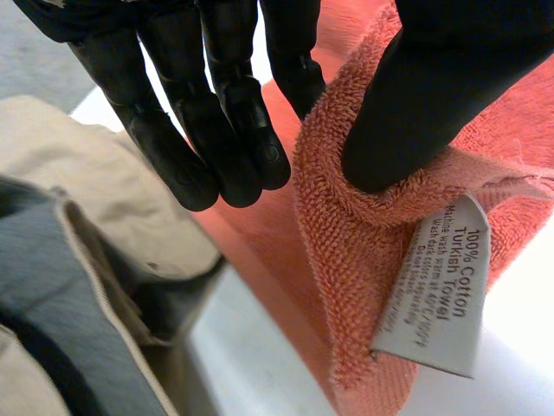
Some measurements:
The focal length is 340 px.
I need the actual distance from pixel (x=225, y=279) to pixel (x=231, y=318), not the on-screen one. Reply in plain English.
Pixel (x=225, y=279) and pixel (x=231, y=318) are 26 mm apart.
Camera distance of pixel (x=249, y=327)? Reply in plain English.
The camera depth at pixel (x=249, y=327) is 208 mm.
Report the depth value at pixel (x=83, y=237). Reply in plain English.
The camera sees pixel (x=83, y=237) at a depth of 152 mm.
How far is pixel (x=36, y=216) from where the picture was taken? Reply in plain English.
Measured from the camera, pixel (x=36, y=216) is 141 mm away.
Is pixel (x=225, y=279) further back in the scene than pixel (x=42, y=67)? (yes/no)
No.
Could you estimate how far pixel (x=231, y=318) is from the camera? Reply in plain English.
The distance between the lens and pixel (x=231, y=318) is 213 mm.
